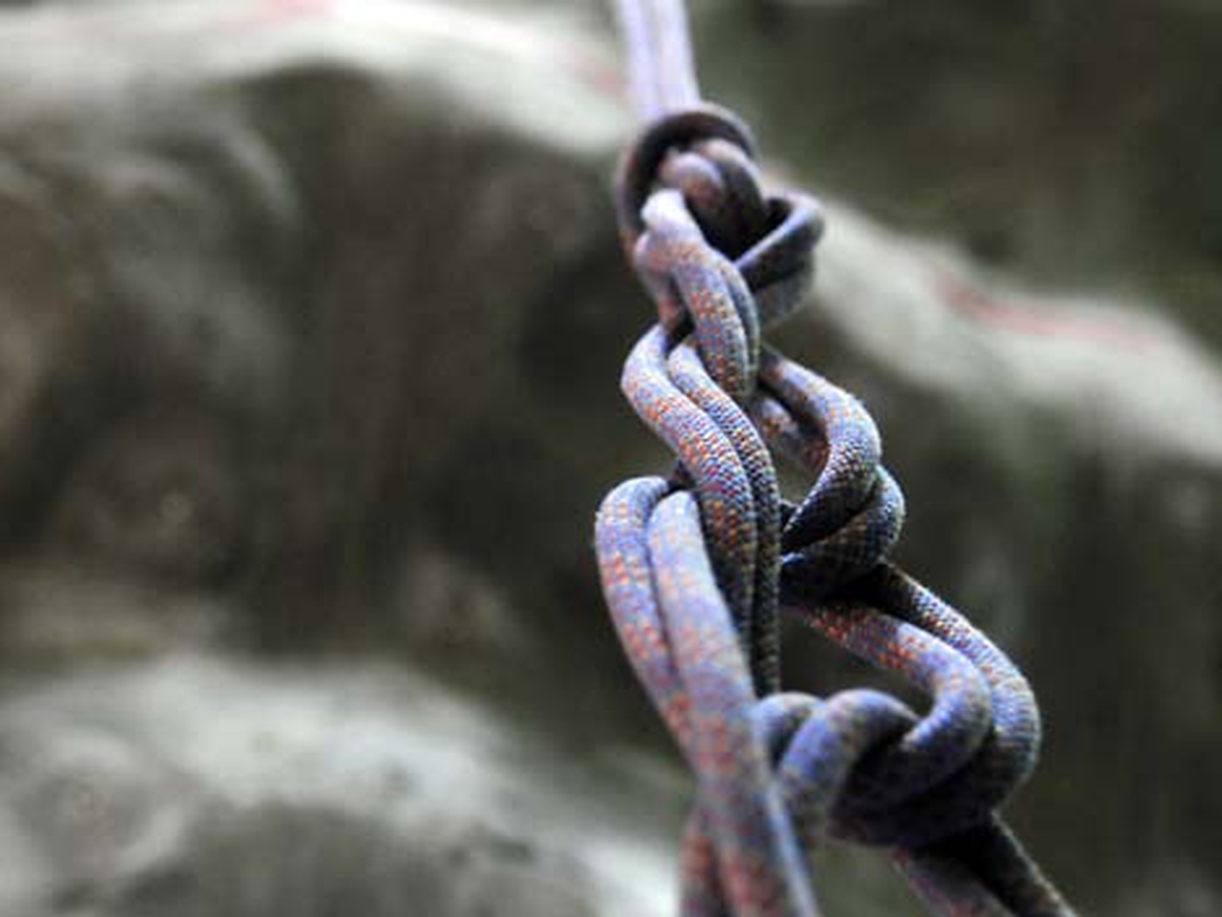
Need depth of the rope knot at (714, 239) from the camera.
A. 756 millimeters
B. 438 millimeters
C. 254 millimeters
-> B. 438 millimeters
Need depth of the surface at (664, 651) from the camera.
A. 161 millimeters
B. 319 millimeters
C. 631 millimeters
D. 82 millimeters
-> B. 319 millimeters
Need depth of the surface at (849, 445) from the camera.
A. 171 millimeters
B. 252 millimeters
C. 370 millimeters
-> C. 370 millimeters
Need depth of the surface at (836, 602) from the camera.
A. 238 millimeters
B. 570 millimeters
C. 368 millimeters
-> C. 368 millimeters
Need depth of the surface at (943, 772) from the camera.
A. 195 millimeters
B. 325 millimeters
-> B. 325 millimeters
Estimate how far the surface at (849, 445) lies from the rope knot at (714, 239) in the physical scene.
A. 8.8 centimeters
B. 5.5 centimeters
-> A. 8.8 centimeters
